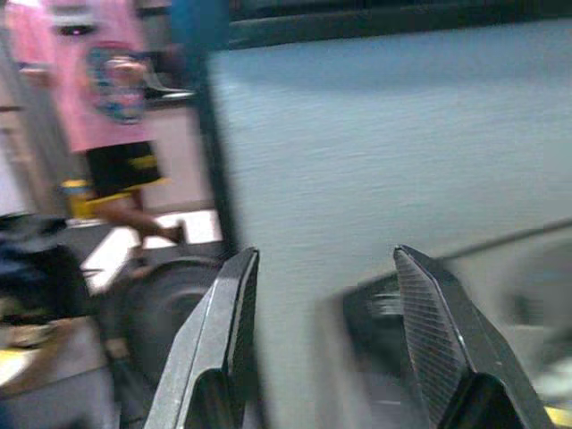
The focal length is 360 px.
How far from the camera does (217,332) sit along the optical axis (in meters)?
0.075

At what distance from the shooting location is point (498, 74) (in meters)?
0.389

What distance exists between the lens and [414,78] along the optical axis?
385 mm

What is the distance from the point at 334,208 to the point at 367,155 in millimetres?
71

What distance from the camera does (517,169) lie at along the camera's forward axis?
1.387 feet

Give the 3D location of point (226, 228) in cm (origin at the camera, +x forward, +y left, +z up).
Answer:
(42.9, 7.1, -2.1)

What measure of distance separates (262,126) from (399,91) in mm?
153

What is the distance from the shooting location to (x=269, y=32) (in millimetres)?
363

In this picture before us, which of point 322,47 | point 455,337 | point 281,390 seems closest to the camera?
point 455,337

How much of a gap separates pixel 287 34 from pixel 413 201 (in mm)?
233

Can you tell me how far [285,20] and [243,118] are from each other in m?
0.106

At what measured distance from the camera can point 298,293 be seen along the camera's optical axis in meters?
0.457

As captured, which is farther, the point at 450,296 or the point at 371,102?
the point at 371,102

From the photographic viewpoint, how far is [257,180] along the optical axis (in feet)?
1.353

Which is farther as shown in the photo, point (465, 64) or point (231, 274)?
point (465, 64)

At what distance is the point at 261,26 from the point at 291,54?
0.131ft

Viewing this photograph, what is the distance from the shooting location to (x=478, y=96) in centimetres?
39.5

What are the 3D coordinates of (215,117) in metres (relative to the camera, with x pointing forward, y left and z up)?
(0.389, 0.076, 0.099)

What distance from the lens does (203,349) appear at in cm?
7.2

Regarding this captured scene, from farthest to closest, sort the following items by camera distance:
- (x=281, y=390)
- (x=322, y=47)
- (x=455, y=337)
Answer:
(x=281, y=390) → (x=322, y=47) → (x=455, y=337)

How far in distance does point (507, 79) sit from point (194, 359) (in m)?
0.445

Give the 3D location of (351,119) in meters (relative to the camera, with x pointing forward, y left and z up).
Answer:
(0.396, -0.072, 0.099)

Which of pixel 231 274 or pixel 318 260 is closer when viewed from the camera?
pixel 231 274
